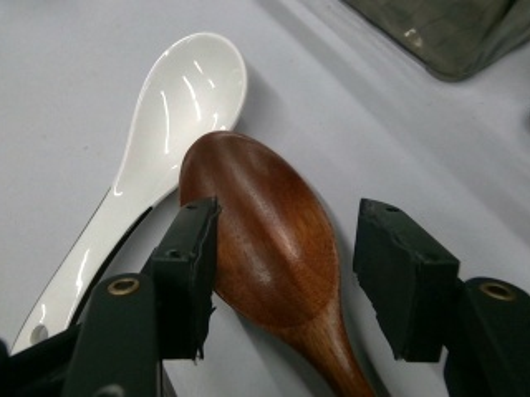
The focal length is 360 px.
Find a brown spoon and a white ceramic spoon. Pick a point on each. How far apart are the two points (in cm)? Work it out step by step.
Brown spoon: pixel (277, 283), depth ~ 9.2 cm
White ceramic spoon: pixel (194, 90), depth ~ 12.9 cm
Difference across the image ~ 6.6 cm
Depth difference = 12.9 - 9.2 = 3.7 cm
Straight-line distance = sqrt(difference across the image**2 + depth difference**2) = sqrt(6.6**2 + 3.7**2) = 7.6 cm
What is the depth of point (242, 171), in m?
0.099
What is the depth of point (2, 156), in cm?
15.2
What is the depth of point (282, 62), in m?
0.153
